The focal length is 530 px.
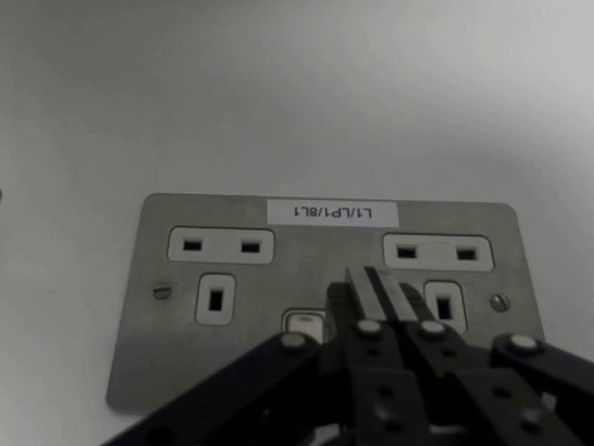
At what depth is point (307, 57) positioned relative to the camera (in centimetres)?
25.7

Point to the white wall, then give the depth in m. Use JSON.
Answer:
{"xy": [71, 270], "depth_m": 0.194}

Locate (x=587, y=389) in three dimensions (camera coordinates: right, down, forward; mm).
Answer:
(56, 33, 106)

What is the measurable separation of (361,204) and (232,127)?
0.07 metres

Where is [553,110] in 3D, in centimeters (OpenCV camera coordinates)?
(11.3, -4.9, 24.3)

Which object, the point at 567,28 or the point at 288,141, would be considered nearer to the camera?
the point at 288,141

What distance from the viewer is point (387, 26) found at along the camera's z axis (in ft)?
0.89

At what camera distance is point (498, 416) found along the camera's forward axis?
3.58 inches

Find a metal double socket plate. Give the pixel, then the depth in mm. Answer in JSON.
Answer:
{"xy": [180, 346], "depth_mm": 180}

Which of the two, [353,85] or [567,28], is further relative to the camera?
[567,28]

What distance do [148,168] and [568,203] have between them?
0.17 m

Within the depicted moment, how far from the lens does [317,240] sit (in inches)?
8.02

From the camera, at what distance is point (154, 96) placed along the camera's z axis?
0.791ft

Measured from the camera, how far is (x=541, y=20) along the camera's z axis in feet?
0.90

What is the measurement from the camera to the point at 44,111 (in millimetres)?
235

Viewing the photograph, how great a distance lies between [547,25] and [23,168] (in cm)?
25.6

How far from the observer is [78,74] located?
0.25 m

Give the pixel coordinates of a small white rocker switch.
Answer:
(305,326)

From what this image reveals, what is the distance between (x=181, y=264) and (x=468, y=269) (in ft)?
0.35

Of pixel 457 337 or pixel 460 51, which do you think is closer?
pixel 457 337
